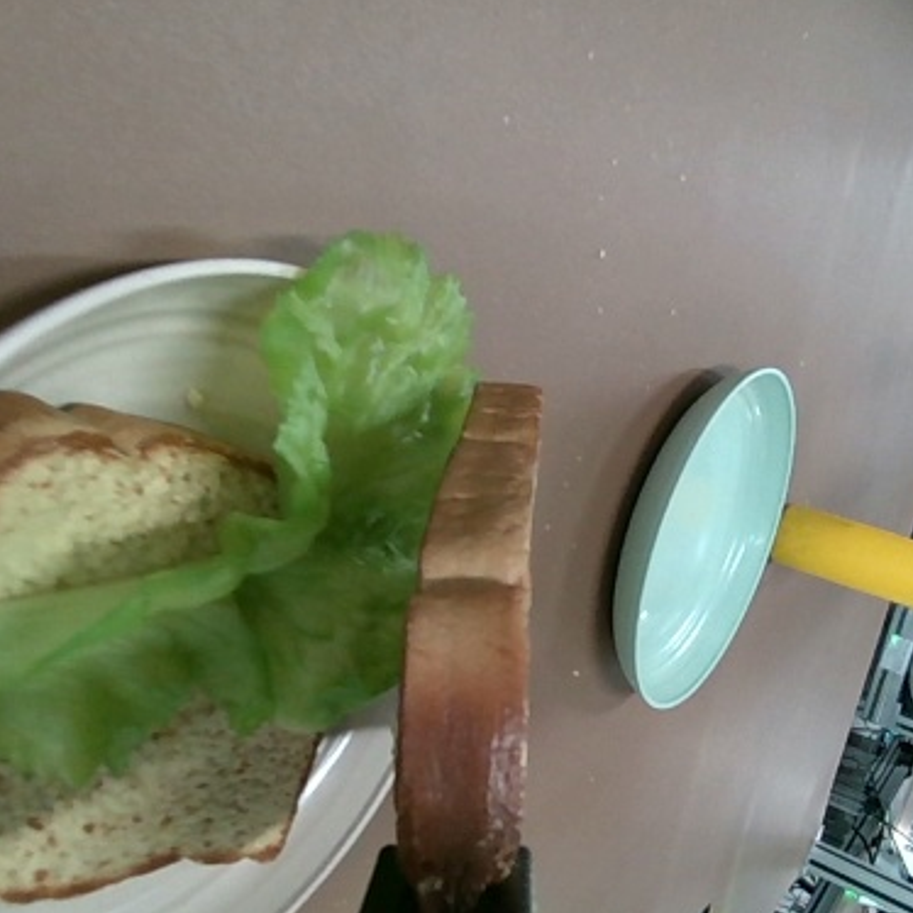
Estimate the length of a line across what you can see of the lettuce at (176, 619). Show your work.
Physical size ≈ 12.6 cm
Endpoints: (6, 761), (472, 374)
Size in pixels = √((472 - 6)² + (761 - 374)²) = 606 px
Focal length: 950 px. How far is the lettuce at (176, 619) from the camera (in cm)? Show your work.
Distance = focal length · physical size / size in pixels = 950 · 12.6 / 606 = 19.8 cm
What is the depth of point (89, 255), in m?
0.201
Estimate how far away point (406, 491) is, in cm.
21.3
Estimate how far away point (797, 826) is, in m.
1.338
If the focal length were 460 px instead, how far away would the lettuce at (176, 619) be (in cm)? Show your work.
Distance = focal length · physical size / size in pixels = 460 · 12.6 / 606 = 9.6 cm
